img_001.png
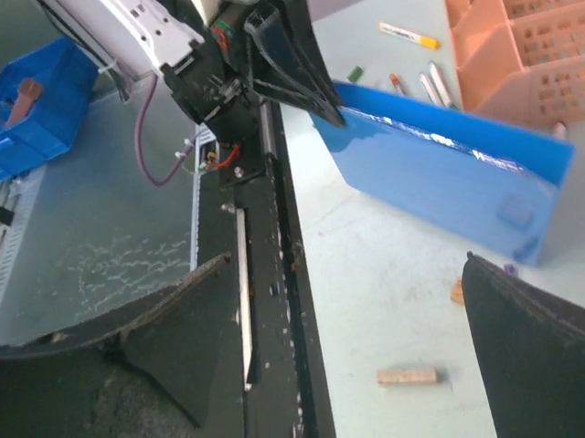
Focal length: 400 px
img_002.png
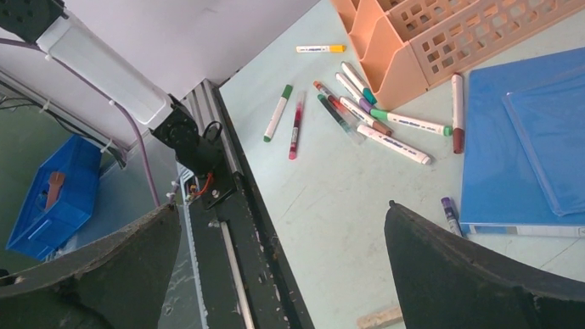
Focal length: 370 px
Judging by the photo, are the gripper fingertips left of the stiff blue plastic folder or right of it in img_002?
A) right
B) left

B

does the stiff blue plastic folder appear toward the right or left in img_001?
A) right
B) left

A

